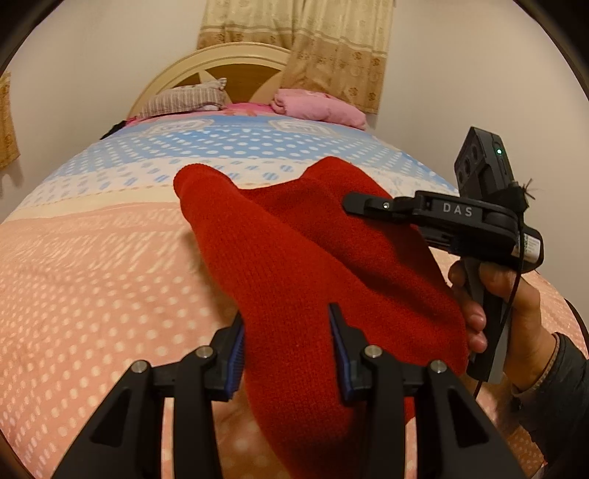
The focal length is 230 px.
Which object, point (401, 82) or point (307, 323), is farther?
point (401, 82)

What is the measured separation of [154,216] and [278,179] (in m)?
0.237

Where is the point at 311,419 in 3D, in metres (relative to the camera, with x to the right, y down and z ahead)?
(0.009, 0.066, 0.070)

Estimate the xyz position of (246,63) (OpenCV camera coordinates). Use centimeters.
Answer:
(-29.7, -137.3, 119.9)

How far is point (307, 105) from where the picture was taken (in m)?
1.106

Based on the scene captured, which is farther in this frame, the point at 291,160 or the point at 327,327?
the point at 291,160

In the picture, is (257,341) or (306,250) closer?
(257,341)

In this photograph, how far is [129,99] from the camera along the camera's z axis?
1.168 meters

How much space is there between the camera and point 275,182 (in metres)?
0.408

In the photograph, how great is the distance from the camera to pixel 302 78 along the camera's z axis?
131.5cm

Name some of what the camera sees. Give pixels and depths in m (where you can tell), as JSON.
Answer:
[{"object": "bedspread", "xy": [92, 280]}, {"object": "headboard", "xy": [221, 70], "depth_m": 1.208}, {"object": "red knitted garment", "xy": [295, 265], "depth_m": 0.114}]

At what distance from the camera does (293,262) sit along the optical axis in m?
0.116

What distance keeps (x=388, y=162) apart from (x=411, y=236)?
0.646 metres

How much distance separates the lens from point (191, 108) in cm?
113.3

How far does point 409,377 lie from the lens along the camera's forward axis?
0.064 metres

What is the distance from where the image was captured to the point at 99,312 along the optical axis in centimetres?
16.1

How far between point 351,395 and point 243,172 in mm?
426

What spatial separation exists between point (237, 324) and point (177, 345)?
10.4cm
